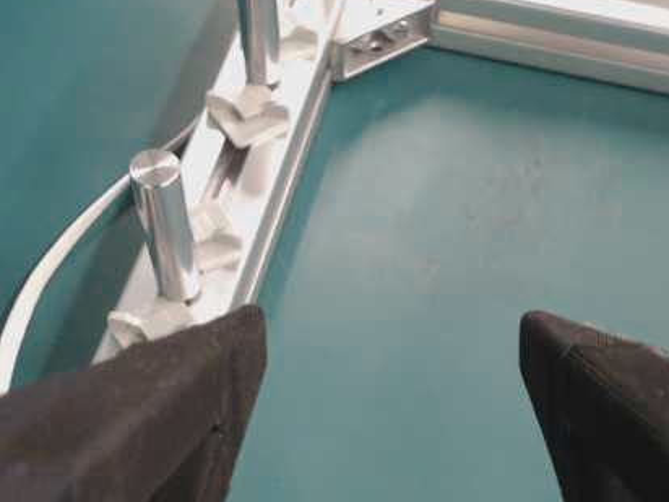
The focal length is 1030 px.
**Question:** Which is at less depth: point (x=619, y=129) or point (x=142, y=359)? Answer in a sentence.
**Answer:** I'd say point (x=142, y=359).

**Question:** Point (x=601, y=429) — depth? Tell me briefly.
**Answer:** 5.1 inches or so.

**Question:** What's the distance to point (x=588, y=2) from the camera position? Answer in a sentence.
**Answer:** Its depth is about 14.0 inches.

**Question:** Tell me which of point (x=10, y=145) and point (x=510, y=415) sits nearer to the lens. Answer in a sentence.
**Answer:** Point (x=510, y=415) is closer to the camera.

**Question:** How far from point (x=619, y=129) is point (x=510, y=415)? Tell me briefly.
**Answer:** Best guess: 4.8 inches.

**Question:** I'm wondering how far point (x=624, y=280) is from point (x=588, y=2). Tell me briefly.
**Answer:** Somewhere around 3.9 inches.

